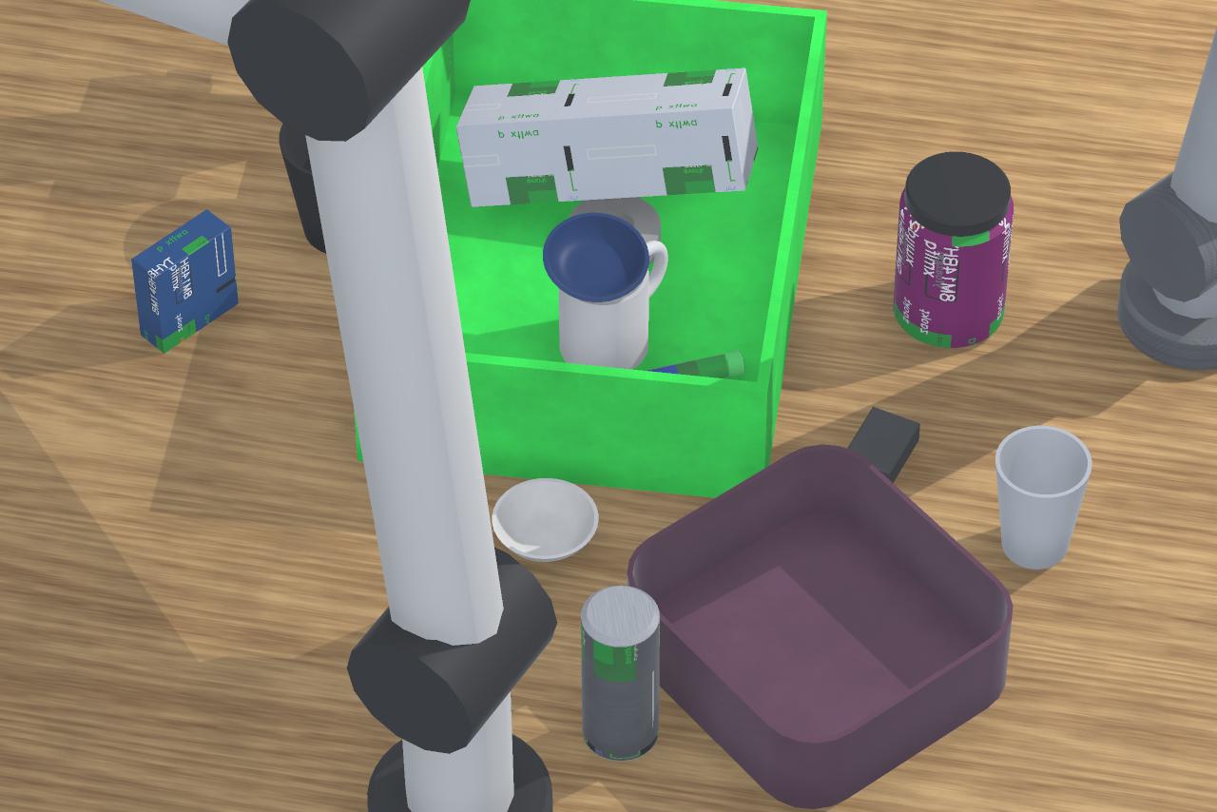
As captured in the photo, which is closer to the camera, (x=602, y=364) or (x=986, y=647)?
(x=986, y=647)

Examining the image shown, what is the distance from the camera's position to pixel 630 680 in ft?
9.605

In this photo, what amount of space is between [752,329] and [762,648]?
0.309m

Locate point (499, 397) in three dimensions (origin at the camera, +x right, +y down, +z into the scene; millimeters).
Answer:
(-78, -6, 3111)

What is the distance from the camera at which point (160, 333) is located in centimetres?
324.2

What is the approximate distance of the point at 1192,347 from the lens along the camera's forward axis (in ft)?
10.561

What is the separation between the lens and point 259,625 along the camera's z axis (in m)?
3.081

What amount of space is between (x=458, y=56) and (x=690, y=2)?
198 millimetres

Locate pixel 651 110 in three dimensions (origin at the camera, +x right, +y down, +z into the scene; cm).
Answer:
(3.3, -22.2, 326.5)

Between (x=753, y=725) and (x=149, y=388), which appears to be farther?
(x=149, y=388)

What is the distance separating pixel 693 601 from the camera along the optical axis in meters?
3.090

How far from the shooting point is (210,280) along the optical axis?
3.248 meters

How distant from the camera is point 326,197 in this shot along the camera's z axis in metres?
2.509

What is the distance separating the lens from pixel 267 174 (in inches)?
133.28

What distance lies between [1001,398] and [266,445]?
546mm

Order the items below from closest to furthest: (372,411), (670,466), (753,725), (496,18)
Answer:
(372,411) < (753,725) < (670,466) < (496,18)

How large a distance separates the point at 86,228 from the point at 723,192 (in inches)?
19.39
